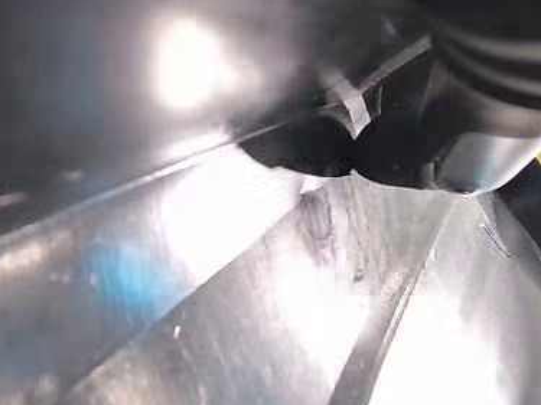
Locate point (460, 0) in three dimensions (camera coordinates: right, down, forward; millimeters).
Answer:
(25, -27, 62)

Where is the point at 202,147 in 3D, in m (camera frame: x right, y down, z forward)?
(-0.012, -0.010, 0.079)

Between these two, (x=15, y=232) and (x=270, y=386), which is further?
(x=270, y=386)

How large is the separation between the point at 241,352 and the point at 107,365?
0.028 m

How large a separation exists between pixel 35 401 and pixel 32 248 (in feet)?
0.067

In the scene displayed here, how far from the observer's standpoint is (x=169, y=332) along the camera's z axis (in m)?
0.073

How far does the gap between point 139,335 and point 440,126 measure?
0.065m

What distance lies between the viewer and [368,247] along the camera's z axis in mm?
121

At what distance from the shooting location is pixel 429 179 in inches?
3.78

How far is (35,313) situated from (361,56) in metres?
0.076

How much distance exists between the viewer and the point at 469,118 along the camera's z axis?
0.257ft

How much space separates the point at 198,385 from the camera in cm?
7.4

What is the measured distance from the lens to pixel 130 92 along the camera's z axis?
0.192ft

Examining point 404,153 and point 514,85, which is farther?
point 404,153

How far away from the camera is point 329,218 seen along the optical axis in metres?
0.111

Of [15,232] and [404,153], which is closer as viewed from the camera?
[15,232]

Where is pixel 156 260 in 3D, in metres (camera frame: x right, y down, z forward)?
(-0.020, 0.010, 0.074)

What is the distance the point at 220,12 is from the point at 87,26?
0.061 ft

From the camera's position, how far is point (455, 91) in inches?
3.02

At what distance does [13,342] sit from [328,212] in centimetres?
7.5

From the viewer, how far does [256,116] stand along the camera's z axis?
8.2 cm
